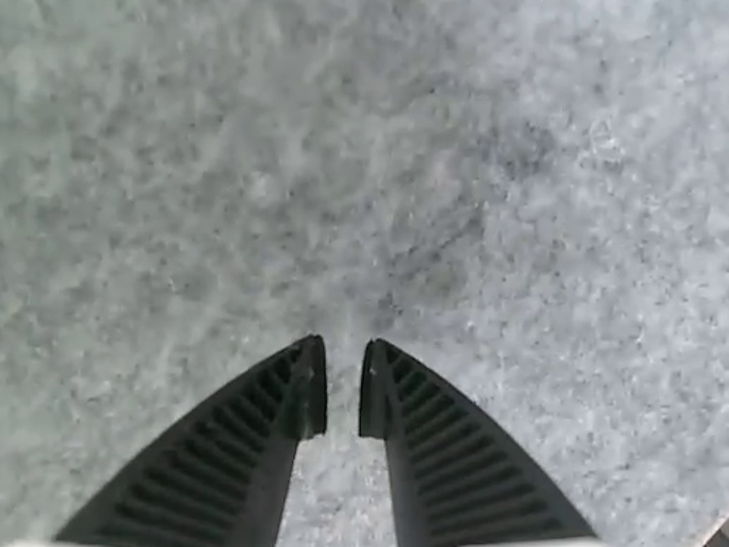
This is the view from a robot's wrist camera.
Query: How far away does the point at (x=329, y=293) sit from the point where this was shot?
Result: Estimated at 13.2 cm.
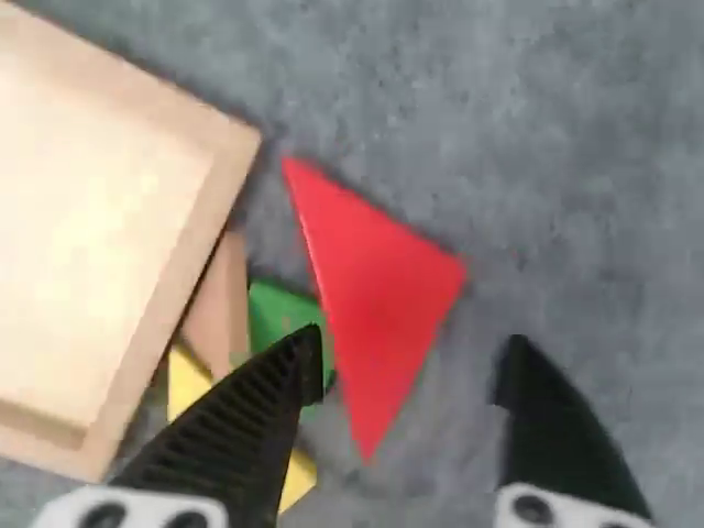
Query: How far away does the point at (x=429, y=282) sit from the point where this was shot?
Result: Estimated at 16.2 cm.
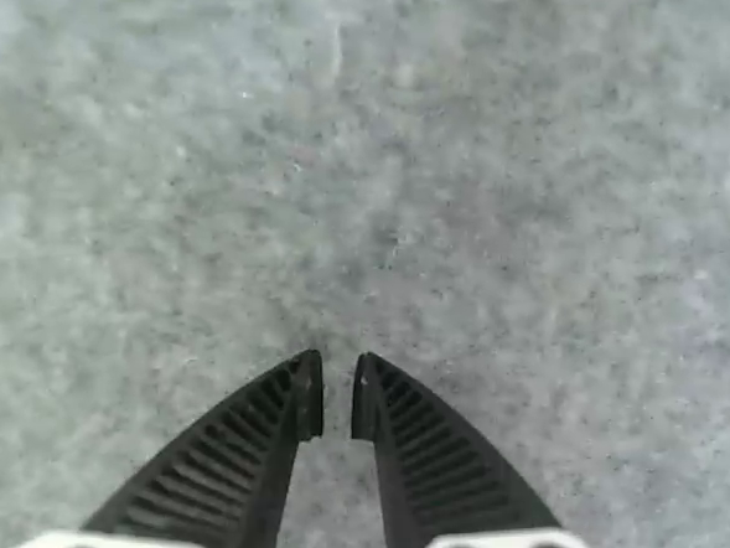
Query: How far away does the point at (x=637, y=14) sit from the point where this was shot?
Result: Estimated at 13.2 cm.
